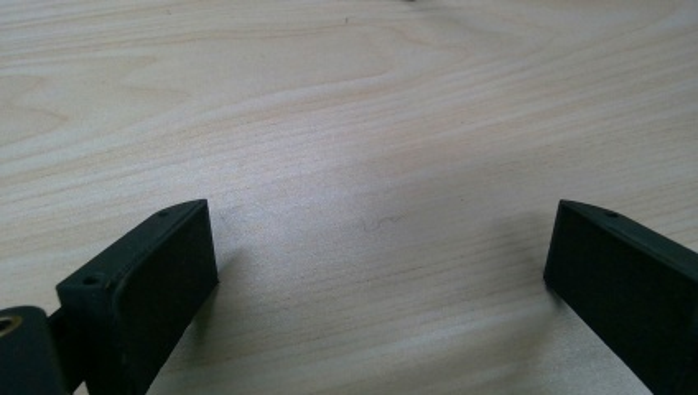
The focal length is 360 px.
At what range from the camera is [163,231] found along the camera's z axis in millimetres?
73

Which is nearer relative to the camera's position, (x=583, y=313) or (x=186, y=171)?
(x=583, y=313)

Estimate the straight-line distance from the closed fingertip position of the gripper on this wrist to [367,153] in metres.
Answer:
0.027

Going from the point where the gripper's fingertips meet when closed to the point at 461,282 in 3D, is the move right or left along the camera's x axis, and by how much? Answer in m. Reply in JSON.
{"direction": "right", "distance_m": 0.024}

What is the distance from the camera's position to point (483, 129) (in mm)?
132

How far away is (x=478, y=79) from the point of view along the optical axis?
14.4cm

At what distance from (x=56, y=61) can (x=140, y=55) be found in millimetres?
34

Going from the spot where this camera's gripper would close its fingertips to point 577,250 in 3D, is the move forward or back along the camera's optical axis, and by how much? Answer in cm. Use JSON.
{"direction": "back", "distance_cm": 3.2}

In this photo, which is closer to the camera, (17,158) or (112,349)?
(112,349)

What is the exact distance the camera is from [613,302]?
7.3 cm

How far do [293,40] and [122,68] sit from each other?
7.1cm

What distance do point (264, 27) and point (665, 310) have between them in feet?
0.538

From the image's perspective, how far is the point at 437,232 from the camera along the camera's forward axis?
0.372ft

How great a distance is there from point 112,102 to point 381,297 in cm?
12.4

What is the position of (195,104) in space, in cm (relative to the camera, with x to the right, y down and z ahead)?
(-5.9, -3.6, 13.7)

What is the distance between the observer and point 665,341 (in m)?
0.063

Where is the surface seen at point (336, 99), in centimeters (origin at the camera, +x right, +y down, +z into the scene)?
(-0.5, -3.8, 13.8)

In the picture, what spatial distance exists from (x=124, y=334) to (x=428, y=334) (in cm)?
7.3

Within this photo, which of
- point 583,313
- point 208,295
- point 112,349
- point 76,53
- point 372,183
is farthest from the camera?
point 76,53

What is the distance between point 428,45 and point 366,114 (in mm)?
47

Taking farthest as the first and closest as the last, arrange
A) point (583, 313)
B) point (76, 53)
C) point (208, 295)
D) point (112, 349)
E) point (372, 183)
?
point (76, 53) > point (372, 183) > point (208, 295) > point (583, 313) > point (112, 349)

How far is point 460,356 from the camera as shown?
9.7 cm

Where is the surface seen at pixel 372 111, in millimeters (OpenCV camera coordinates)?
(9, -33, 136)

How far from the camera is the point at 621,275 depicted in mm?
70

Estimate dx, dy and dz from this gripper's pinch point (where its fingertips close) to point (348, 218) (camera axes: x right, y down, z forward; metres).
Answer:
(-0.010, -0.001, 0.002)

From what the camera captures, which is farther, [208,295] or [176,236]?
[208,295]

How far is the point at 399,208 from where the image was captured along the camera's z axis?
0.384ft
